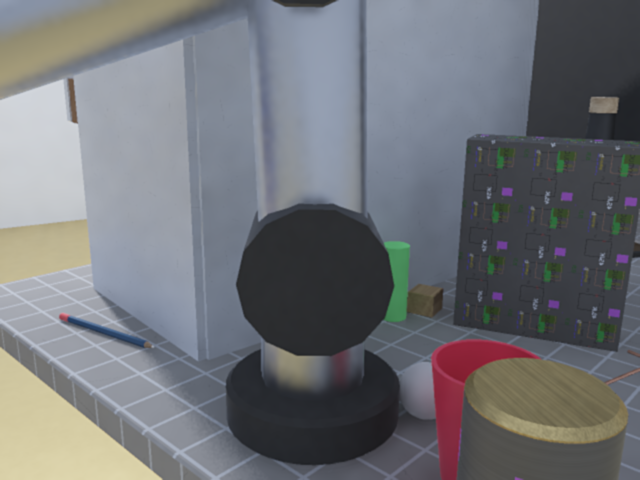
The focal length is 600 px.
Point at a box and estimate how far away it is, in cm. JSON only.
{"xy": [547, 237], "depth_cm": 57.9}
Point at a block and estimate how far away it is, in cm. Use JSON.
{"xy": [425, 300], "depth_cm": 65.6}
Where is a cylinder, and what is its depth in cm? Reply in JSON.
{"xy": [400, 280], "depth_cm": 63.3}
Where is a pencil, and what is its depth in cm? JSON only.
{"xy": [105, 331], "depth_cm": 60.2}
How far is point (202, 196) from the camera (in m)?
0.52
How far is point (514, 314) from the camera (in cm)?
61.0
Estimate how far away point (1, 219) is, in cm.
377.0
